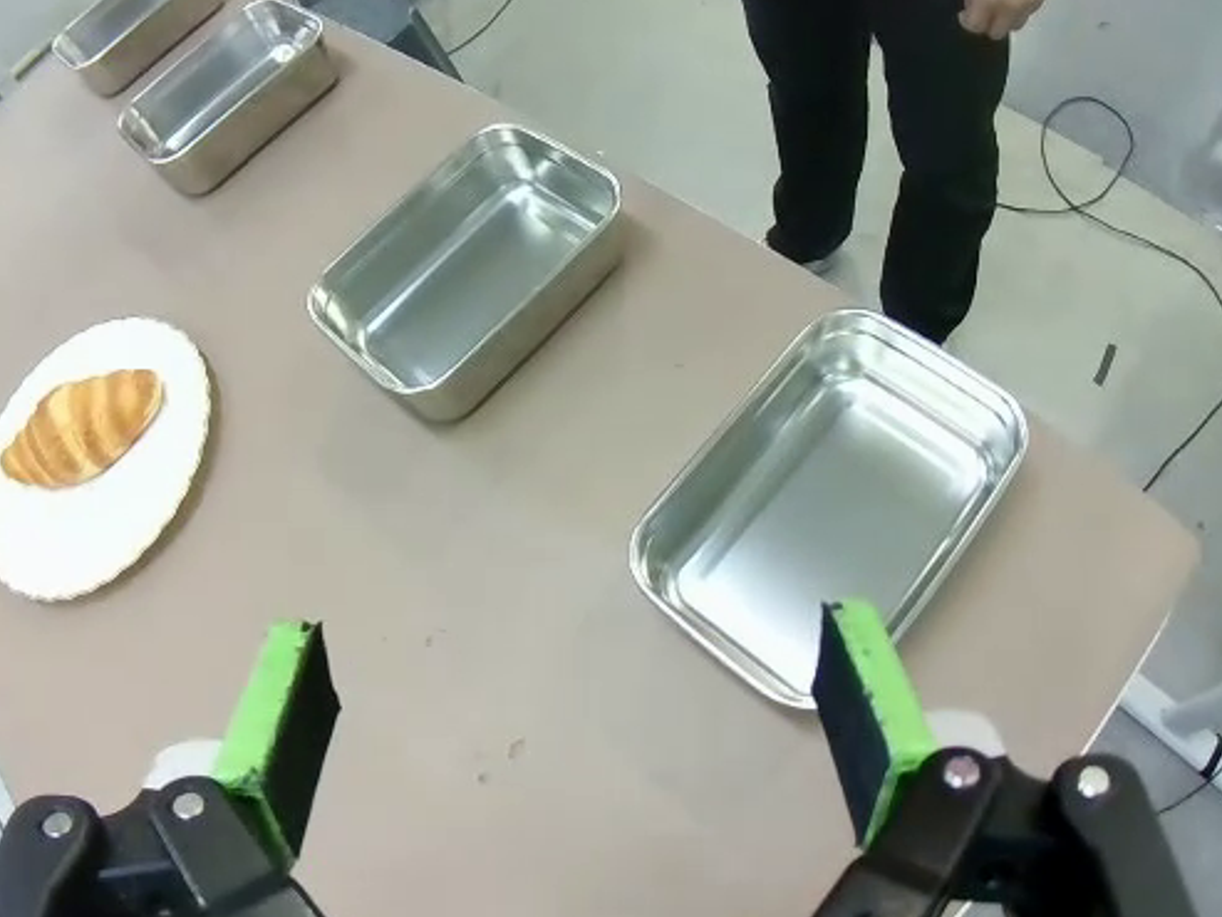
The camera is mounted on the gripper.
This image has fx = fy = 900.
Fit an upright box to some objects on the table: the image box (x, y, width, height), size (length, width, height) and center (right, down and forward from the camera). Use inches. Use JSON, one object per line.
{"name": "shallow metal tray", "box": [632, 310, 397, 396], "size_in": [7.3, 5.0, 1.7], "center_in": [4.4, 1.0, 17.3]}
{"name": "shallow metal tray", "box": [307, 124, 315, 297], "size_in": [7.3, 5.5, 2.1], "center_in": [-3.1, -4.6, 21.2]}

